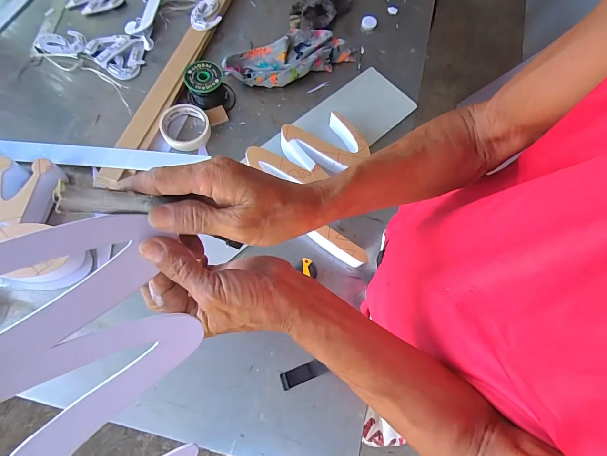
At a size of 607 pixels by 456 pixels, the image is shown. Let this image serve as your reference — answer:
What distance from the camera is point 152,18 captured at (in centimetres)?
70.8

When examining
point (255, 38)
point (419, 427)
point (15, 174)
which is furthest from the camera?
point (255, 38)

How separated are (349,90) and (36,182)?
0.603 meters

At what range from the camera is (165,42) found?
0.697m

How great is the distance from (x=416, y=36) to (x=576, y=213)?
732mm

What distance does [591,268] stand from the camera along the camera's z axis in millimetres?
184

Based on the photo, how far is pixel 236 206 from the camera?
232 mm

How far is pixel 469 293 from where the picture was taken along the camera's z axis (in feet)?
0.909

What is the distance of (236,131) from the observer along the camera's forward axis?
63.9cm

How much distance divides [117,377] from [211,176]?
164mm

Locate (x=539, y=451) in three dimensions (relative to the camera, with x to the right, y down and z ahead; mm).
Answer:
(187, 177, 255)

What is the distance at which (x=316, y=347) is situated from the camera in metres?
0.268

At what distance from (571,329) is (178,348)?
27.0 centimetres

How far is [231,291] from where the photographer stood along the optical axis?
239 mm

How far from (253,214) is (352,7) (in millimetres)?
757

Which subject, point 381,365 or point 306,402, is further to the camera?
point 306,402

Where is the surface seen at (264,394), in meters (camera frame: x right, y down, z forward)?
(-0.059, 0.250, 0.485)

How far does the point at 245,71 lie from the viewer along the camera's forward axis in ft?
2.186

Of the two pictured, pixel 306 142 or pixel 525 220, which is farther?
pixel 306 142

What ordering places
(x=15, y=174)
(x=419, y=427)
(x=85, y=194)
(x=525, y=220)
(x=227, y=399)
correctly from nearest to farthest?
(x=85, y=194)
(x=525, y=220)
(x=419, y=427)
(x=227, y=399)
(x=15, y=174)

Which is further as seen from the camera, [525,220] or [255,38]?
[255,38]

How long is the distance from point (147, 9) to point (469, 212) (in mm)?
804

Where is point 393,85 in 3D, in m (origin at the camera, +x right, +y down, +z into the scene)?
(0.196, -0.310, 0.701)
